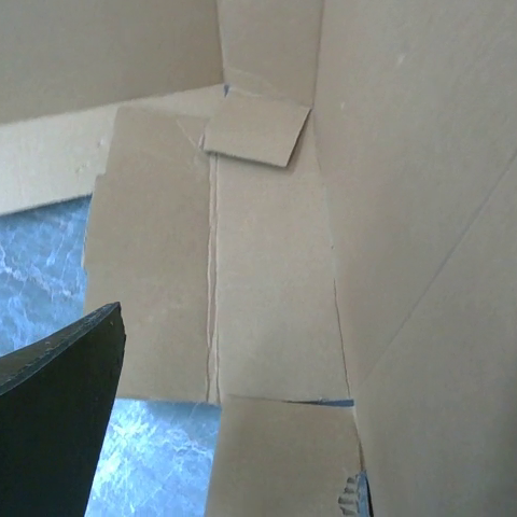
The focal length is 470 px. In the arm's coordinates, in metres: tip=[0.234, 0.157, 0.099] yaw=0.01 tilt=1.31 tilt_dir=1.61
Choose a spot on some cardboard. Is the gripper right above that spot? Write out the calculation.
Cardboard: pixel (288, 465)
Going straight down, the gripper lands at: (277, 366)
Error right in the picture ~ 0.005 m
Error up in the picture ~ -0.045 m
Picture right, in the arm's axes = (cos(yaw), sin(yaw)) = (cos(0.01), sin(0.01)) = (1.000, 0.010)
Picture up, in the arm's axes = (-sin(yaw), cos(yaw)) = (-0.010, 1.000)
Move = error right * picture right + error up * picture up = 0.005 * (1.000, 0.010) + (-0.045) * (-0.010, 1.000) = (0.005, -0.045) m
New position = tip + move = (0.234, 0.157) + (0.005, -0.045) = (0.239, 0.112) m
Distance to move = sqrt(0.005**2 + (-0.045)**2) = 0.045 m
Lined up (within 0.02 m)? 0.045 >= 0.02, so no
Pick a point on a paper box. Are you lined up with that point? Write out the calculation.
Paper box: pixel (265, 126)
Going straight down, the gripper lands at: (277, 366)
Error right in the picture ~ -0.005 m
Error up in the picture ~ 0.146 m
Picture right, in the arm's axes = (cos(yaw), sin(yaw)) = (cos(0.01), sin(0.01)) = (1.000, 0.010)
Picture up, in the arm's axes = (-sin(yaw), cos(yaw)) = (-0.010, 1.000)
Move = error right * picture right + error up * picture up = -0.005 * (1.000, 0.010) + 0.146 * (-0.010, 1.000) = (-0.006, 0.146) m
New position = tip + move = (0.234, 0.157) + (-0.006, 0.146) = (0.228, 0.303) m
Distance to move = sqrt((-0.006)**2 + 0.146**2) = 0.146 m
Lined up (within 0.02 m)? 0.146 >= 0.02, so no
